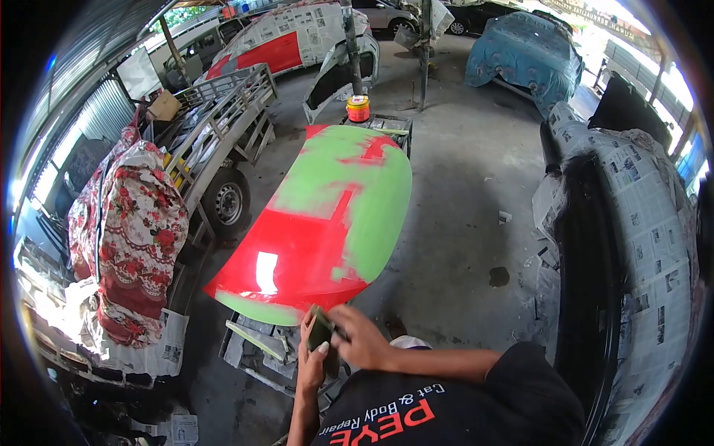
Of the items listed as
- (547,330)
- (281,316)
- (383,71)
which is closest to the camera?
(281,316)

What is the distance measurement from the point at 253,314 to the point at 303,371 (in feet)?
2.167

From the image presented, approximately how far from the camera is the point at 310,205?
101.0cm

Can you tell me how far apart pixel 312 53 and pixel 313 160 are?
3.351 meters

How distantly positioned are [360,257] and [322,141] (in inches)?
31.97

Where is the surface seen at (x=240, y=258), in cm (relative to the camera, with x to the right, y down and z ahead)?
(-58.1, 14.2, 96.7)

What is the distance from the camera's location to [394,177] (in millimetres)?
1055

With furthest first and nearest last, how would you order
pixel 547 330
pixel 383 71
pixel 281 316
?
1. pixel 383 71
2. pixel 547 330
3. pixel 281 316

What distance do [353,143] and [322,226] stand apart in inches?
22.19

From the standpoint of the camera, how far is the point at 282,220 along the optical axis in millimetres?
999

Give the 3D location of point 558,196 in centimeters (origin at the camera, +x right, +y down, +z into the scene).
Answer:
(154.5, -24.6, 131.8)

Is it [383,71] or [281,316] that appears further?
[383,71]

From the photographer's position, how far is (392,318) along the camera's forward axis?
1489 millimetres

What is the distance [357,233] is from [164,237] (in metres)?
1.115

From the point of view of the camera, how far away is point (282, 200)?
106.1 centimetres

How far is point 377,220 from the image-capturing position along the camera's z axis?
3.065ft

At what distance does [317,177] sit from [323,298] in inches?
23.06

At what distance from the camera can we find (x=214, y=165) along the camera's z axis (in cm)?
134.5

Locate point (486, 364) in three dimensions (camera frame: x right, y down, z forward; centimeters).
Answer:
(24.1, 26.8, 34.4)

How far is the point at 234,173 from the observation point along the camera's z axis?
175.9 centimetres

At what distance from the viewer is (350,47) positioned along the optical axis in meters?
1.958

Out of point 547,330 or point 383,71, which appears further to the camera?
point 383,71
